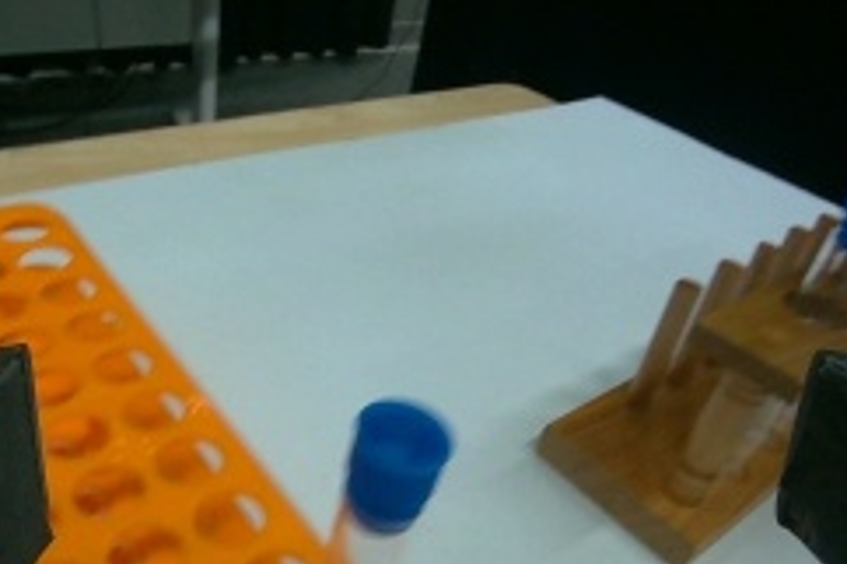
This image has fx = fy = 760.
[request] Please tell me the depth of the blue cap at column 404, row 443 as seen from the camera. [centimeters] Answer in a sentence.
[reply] The estimated depth of the blue cap at column 404, row 443 from the camera is 12.3cm.
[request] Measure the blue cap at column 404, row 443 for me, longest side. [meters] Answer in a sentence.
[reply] The real-world length of the blue cap at column 404, row 443 comes to approximately 0.022m.
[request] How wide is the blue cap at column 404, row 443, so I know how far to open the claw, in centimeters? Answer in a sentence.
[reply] The real-world width of the blue cap at column 404, row 443 is close to 1.4cm.
